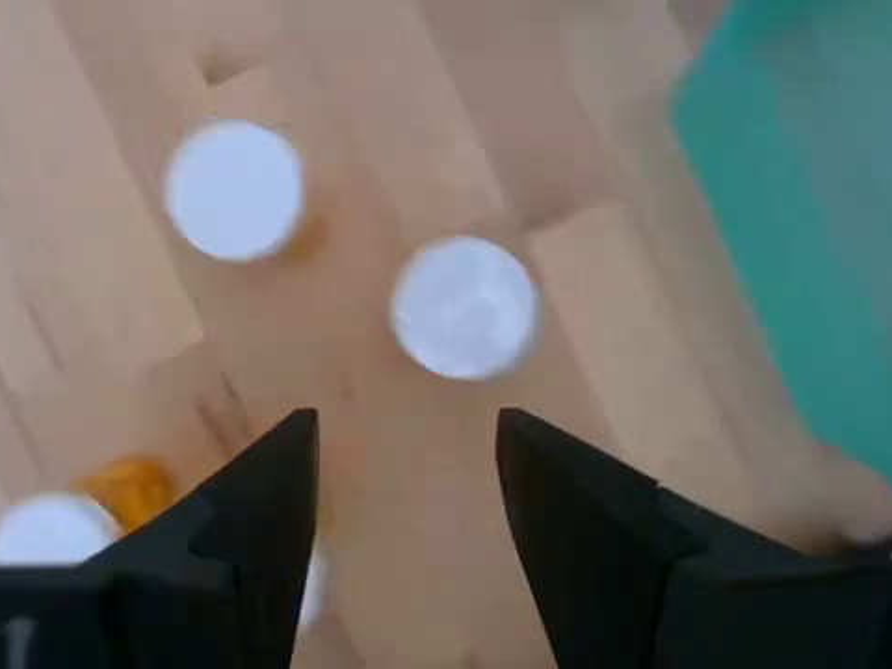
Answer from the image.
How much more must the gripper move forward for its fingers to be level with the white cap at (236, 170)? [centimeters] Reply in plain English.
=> Along where the gripper points, the separation between its tips and the white cap at (236, 170) is 10.1 cm.
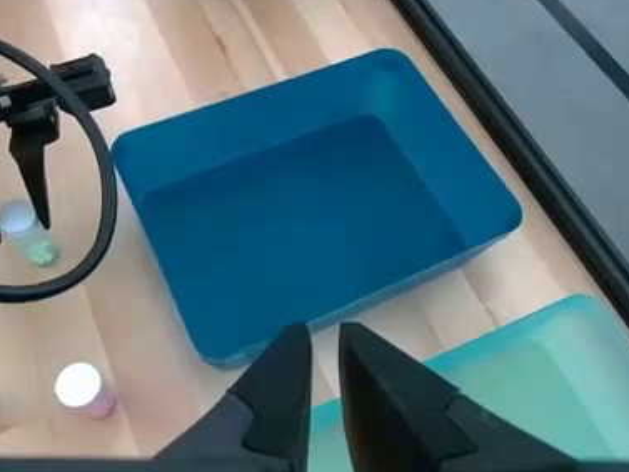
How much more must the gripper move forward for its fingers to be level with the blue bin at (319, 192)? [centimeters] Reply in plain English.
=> Along where the gripper points, the separation between its tips and the blue bin at (319, 192) is 35.8 cm.
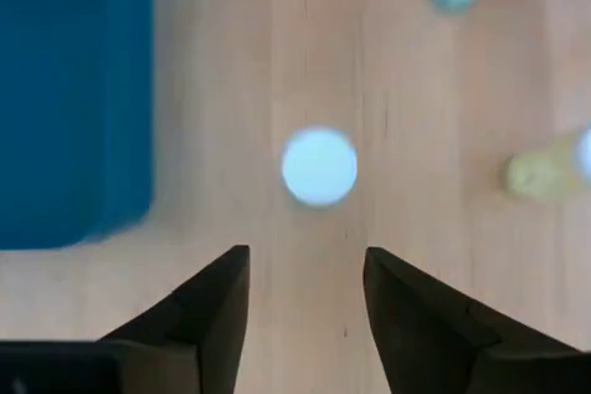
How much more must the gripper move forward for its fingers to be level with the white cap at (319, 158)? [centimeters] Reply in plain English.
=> Along where the gripper points, the separation between its tips and the white cap at (319, 158) is 4.0 cm.
